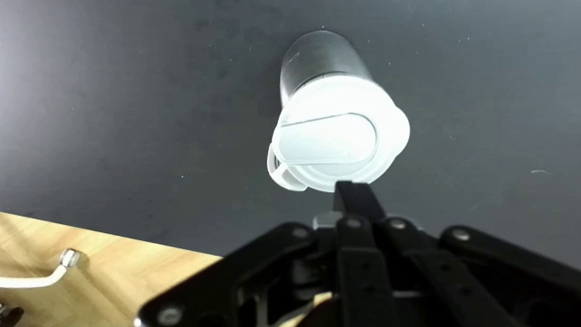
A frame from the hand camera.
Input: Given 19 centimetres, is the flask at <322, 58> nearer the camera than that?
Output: No
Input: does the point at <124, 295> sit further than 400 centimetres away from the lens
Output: No
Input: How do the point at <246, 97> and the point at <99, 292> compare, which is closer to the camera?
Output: The point at <246, 97>
